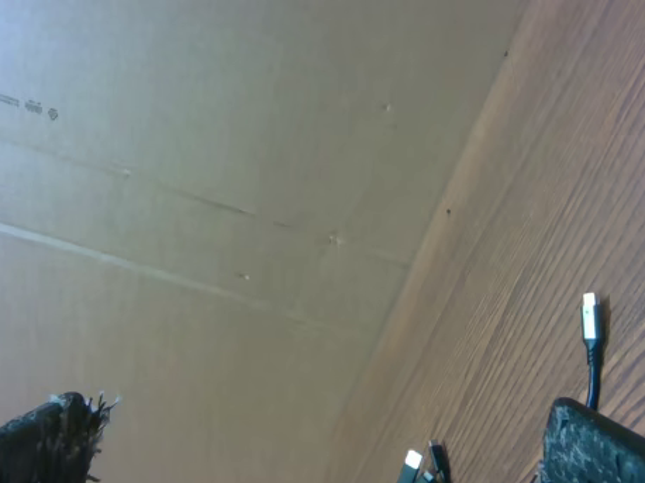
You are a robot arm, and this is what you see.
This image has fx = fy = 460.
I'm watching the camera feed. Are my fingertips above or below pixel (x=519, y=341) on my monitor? Below.
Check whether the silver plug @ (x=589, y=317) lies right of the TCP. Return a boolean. true
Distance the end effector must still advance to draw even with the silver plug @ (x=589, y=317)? Approx. 16.4 centimetres.
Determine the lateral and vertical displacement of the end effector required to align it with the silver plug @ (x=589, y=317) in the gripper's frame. Right by 16.0 centimetres; down by 8.1 centimetres.
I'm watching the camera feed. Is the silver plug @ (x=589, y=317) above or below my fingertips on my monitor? Above.
